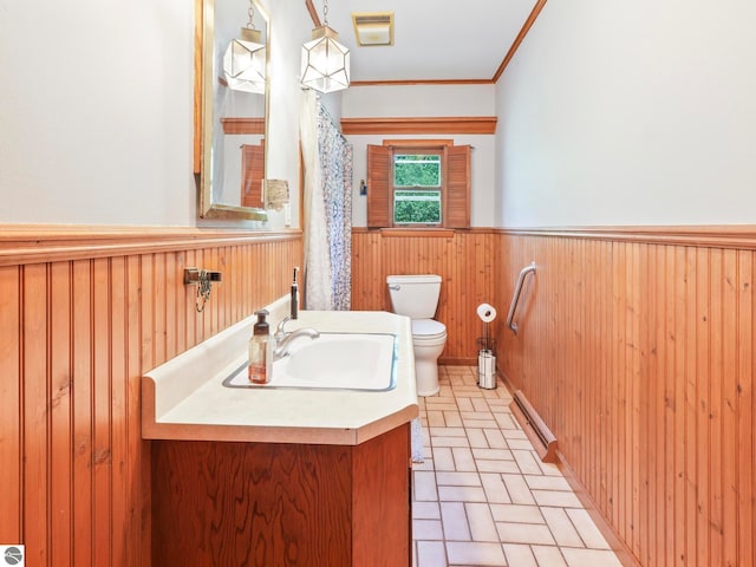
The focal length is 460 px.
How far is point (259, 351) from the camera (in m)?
1.208
